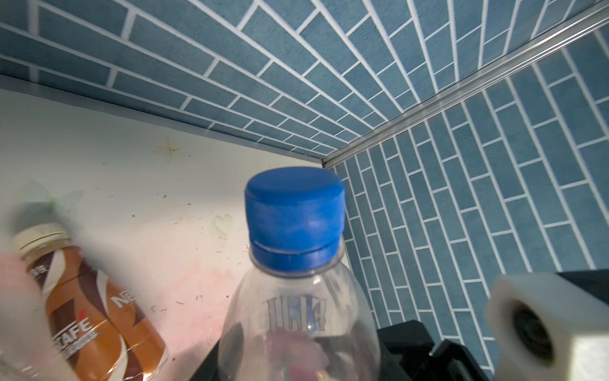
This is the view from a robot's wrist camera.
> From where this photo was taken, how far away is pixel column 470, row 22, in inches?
Around 13.4 in
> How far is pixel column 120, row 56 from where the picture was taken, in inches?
Around 9.8 in
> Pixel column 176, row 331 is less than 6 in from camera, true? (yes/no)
No
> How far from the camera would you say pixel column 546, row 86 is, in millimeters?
Around 437 mm
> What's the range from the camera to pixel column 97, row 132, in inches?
Around 10.6 in
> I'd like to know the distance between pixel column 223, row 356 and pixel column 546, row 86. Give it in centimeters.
Around 70.6 cm
